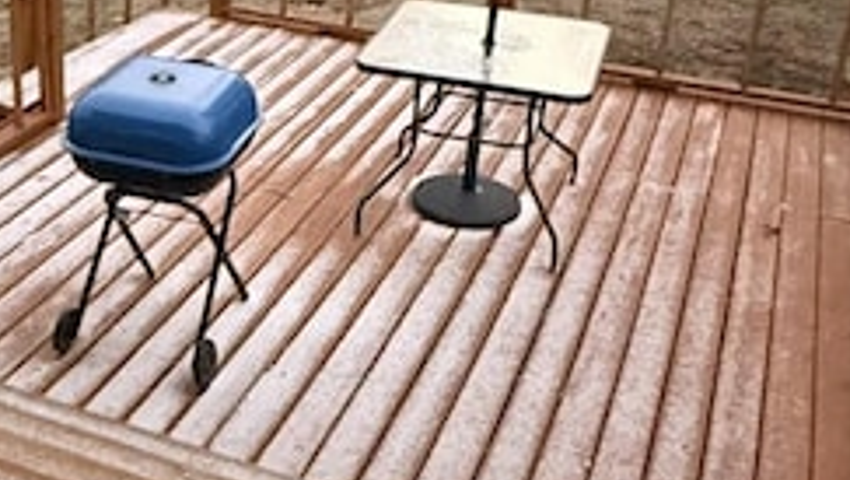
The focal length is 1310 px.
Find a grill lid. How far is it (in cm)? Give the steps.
Pixel: (162, 120)
Edges: (64, 131), (257, 106)
Apparent size = sqrt((257 - 64)^2 + (131 - 106)^2) = 195 px
Physical size ≈ 49.5 cm
Distance from the camera = focal length * physical size / apparent size = 1310 * 49.5 / 195 = 332.5 cm
